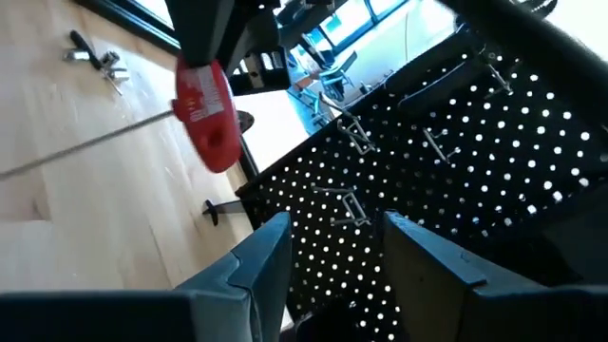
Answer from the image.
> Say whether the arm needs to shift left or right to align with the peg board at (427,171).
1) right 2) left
1
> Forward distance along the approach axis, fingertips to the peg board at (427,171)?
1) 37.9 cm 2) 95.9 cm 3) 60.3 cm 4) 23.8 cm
4
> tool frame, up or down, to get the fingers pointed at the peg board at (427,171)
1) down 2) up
1
